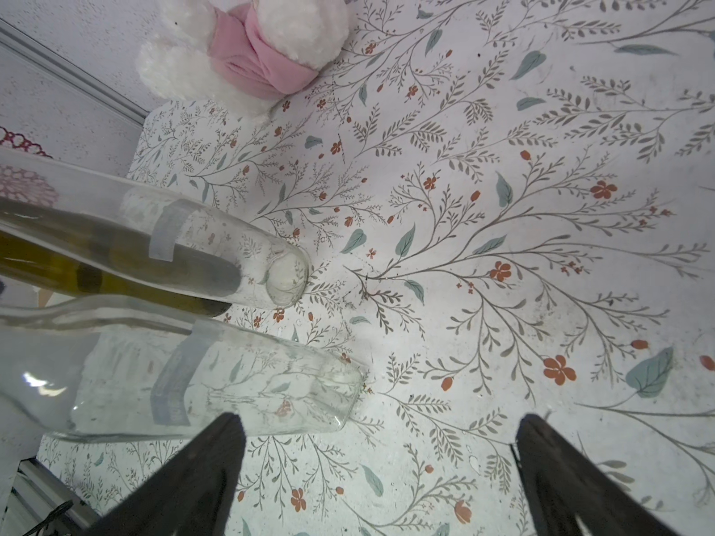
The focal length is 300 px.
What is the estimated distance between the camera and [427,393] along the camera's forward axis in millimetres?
247

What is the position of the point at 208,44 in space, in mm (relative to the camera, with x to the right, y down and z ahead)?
(-169, -237, 351)

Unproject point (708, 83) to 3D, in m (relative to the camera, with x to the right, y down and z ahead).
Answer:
(0.246, -0.120, 0.189)

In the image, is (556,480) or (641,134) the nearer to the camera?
(556,480)

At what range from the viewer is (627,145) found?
0.679 ft

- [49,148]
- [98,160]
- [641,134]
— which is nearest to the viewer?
[641,134]

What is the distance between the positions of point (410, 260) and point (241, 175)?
0.327m

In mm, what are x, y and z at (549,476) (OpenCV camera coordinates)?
(51, 51, 76)

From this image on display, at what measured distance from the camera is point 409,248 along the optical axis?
0.288 metres

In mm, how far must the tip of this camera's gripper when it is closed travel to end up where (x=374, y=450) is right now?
192

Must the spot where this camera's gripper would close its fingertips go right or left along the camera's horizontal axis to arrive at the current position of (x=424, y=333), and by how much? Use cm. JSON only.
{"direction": "right", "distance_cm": 5.1}

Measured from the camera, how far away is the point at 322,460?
0.285m

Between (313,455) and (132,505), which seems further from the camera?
(313,455)

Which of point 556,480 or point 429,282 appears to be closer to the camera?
point 556,480

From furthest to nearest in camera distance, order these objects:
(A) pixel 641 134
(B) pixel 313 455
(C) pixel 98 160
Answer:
(C) pixel 98 160 → (B) pixel 313 455 → (A) pixel 641 134

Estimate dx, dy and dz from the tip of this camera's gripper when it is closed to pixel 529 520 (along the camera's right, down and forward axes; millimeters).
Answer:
(106, 106, 97)

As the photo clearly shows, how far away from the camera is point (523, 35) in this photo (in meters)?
0.273

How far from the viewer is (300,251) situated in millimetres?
364

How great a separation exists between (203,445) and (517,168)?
0.273 metres

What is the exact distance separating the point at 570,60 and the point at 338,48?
0.266 metres

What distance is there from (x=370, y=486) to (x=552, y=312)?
198 mm

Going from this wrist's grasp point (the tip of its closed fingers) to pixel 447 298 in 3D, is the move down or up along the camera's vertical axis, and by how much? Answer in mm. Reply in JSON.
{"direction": "up", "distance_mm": 25}

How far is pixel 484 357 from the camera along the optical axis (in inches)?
9.01

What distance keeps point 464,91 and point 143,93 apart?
79.3 cm

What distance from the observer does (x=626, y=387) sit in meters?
0.180

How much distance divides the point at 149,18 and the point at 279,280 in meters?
0.577

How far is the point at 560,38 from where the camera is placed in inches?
9.97
